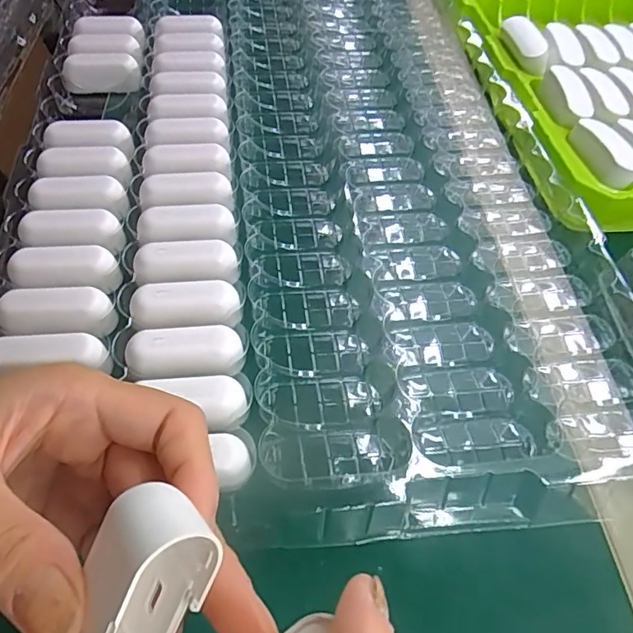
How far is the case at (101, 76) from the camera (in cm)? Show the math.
Edges: (61, 73), (141, 73)
Actual size ≈ 7.0 cm
Size in pixels = 141 − 61 = 80 px
Focal length ≈ 510 px
Distance = focal length × actual size ÷ size in pixels = 510 × 7.0 ÷ 80 = 44.6 cm
